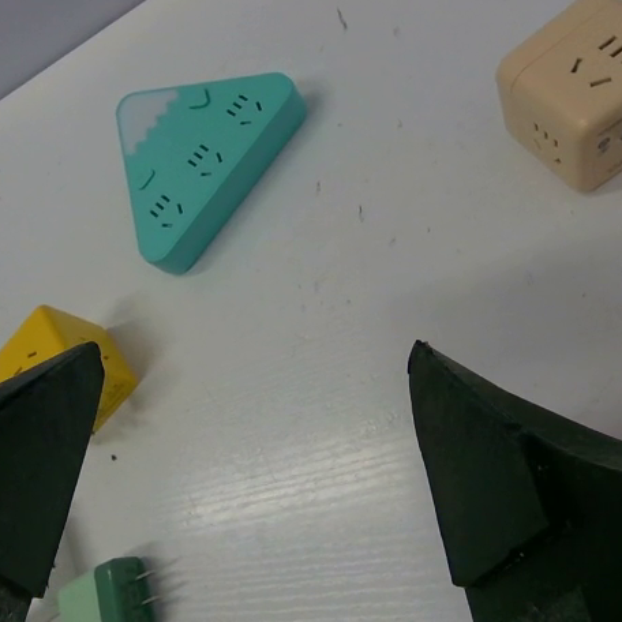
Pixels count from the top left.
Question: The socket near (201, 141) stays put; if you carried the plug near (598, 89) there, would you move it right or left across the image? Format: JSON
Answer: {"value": "left"}

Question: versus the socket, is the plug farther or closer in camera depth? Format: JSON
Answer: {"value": "closer"}

